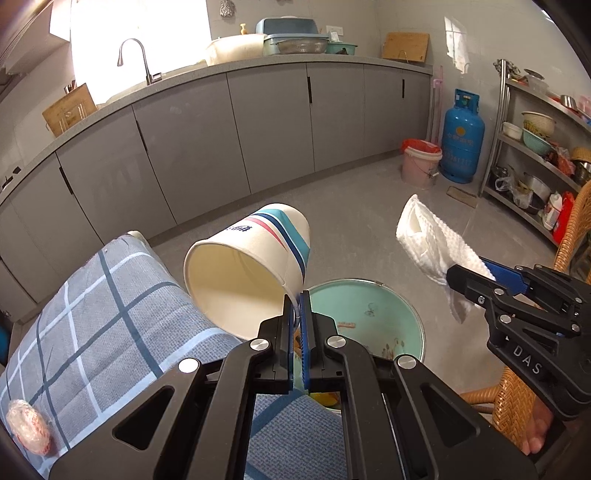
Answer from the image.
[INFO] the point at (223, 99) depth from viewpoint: 82.3 centimetres
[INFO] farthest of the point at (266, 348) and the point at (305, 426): the point at (305, 426)
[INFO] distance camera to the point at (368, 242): 96.9 centimetres
